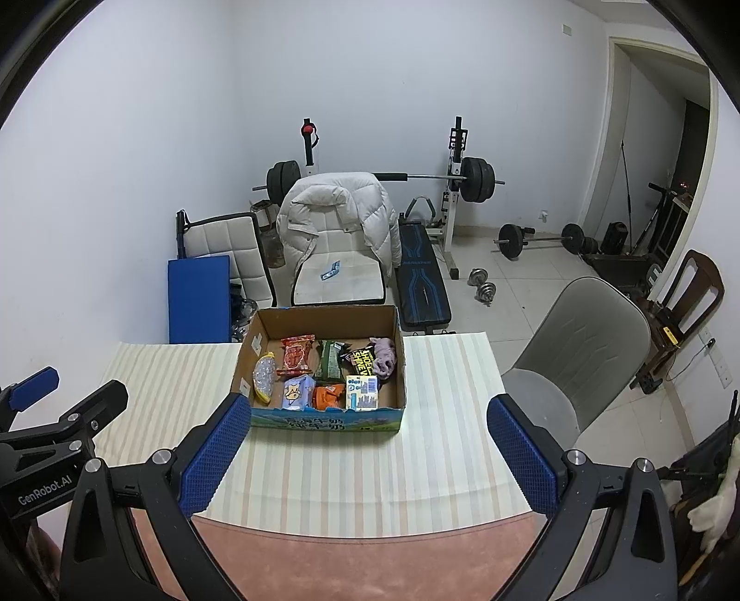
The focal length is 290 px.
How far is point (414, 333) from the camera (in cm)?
160.1
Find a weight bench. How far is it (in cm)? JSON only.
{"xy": [423, 282], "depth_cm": 168.6}
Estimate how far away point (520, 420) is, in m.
0.09
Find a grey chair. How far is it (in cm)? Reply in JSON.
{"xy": [582, 351], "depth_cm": 73.4}
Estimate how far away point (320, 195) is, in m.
1.26
